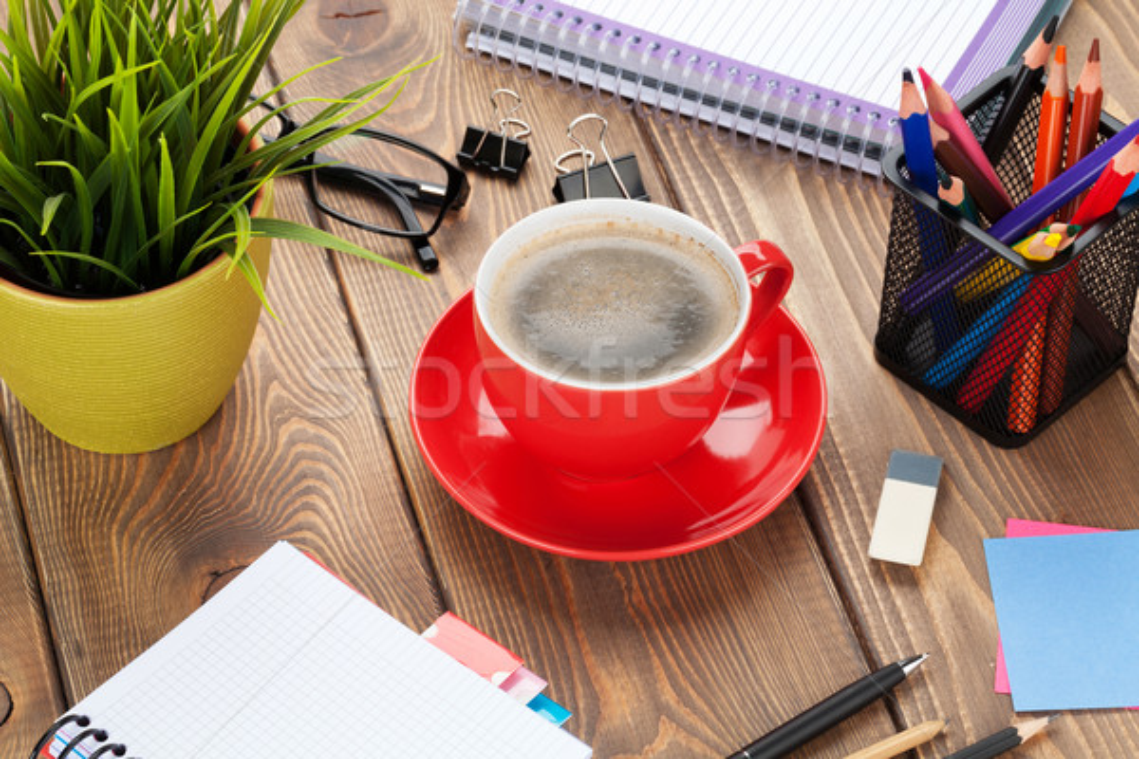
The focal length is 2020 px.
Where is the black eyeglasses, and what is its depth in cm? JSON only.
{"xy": [380, 183], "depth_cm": 77.0}
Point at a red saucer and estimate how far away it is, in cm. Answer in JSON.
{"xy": [631, 505], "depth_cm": 66.9}
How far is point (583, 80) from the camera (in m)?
0.802
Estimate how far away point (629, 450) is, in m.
0.646
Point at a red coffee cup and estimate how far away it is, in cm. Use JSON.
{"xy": [619, 405], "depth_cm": 62.5}
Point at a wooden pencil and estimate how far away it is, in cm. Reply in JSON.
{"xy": [1084, 116], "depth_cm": 66.1}
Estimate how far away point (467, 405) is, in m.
0.693
